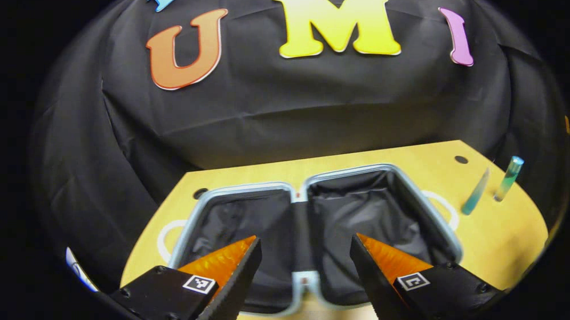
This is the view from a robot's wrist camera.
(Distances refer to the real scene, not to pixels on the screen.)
Query: Judging from the image, how far is pixel (x=204, y=263) from pixel (x=416, y=189)?
Result: 34.9 centimetres.
Query: Need depth of pixel (x=368, y=130) from the camera.
Result: 52.0 centimetres.
Query: Distance from pixel (x=368, y=130) to pixel (x=445, y=176)?
Result: 29.4 centimetres.
Query: Quick one: pixel (x=416, y=189) or pixel (x=445, y=176), which is farther out from the camera?
Result: Pixel (x=445, y=176).
Query: Compared to pixel (x=204, y=263), how much farther from the lens is pixel (x=385, y=195)?
Result: 25.8 centimetres.
Query: From the camera's point of view, which is nearer: pixel (x=296, y=69) or pixel (x=402, y=182)?
Result: Pixel (x=402, y=182).
